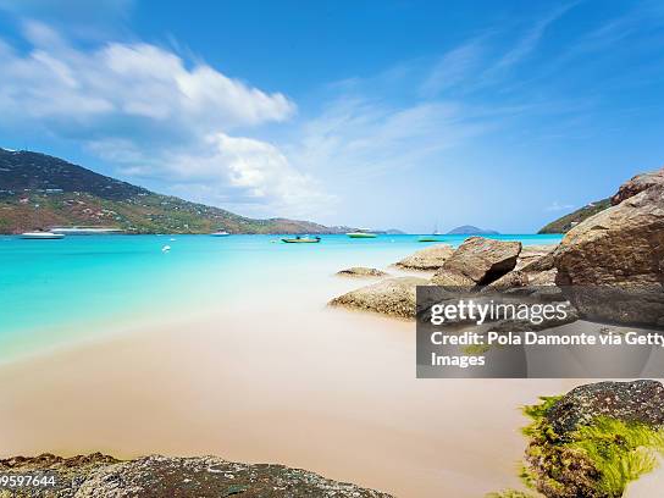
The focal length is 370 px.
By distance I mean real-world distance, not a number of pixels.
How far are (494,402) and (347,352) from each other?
4.04 m

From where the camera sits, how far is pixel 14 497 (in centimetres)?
353

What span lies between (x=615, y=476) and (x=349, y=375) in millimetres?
4882

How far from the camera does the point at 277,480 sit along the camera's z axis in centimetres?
360

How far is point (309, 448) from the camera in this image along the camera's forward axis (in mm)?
5155

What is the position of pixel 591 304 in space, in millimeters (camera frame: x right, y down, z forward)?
(5626, 1209, 7746)

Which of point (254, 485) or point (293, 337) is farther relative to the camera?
point (293, 337)

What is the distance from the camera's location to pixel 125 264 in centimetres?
3781

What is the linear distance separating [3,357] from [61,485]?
8380 millimetres

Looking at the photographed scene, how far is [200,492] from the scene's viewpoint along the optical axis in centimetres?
337

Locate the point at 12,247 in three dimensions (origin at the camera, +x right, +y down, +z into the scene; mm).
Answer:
(-61476, -296, 74472)

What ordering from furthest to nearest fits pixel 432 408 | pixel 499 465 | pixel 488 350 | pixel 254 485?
pixel 488 350 > pixel 432 408 > pixel 499 465 > pixel 254 485

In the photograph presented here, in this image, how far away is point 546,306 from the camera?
7671 millimetres

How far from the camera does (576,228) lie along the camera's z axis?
897 centimetres

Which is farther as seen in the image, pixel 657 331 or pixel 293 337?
pixel 293 337

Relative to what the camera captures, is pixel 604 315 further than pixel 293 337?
No

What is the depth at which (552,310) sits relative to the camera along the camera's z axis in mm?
7562

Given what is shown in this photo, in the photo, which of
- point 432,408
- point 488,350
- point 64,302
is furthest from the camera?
point 64,302

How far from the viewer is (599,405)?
174 inches

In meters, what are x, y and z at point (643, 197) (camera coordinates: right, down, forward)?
(7.03, -1.16, 7.99)

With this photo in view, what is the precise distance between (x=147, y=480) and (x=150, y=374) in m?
5.24

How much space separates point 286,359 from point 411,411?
150 inches

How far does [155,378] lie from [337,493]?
5.98m
